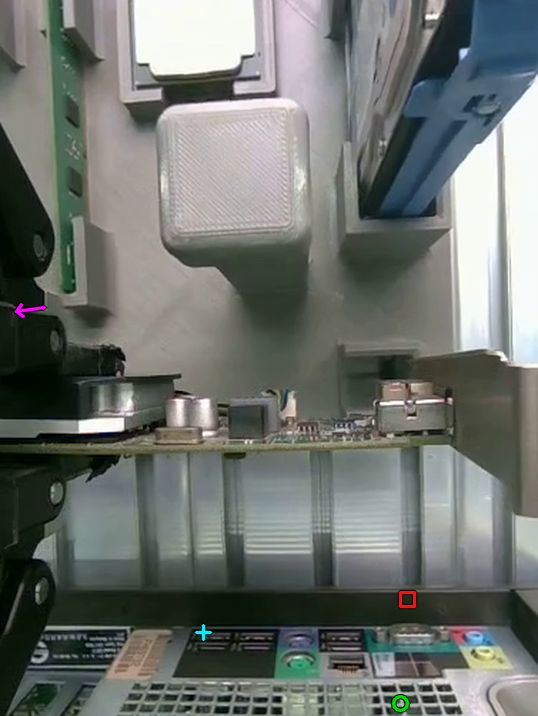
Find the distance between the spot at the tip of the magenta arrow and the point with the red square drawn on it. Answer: 20.0 cm
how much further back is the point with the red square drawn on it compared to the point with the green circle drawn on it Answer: 5.2 cm
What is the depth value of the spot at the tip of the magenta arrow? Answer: 9.1 cm
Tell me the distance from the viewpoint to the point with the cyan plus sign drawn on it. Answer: 22.8 cm
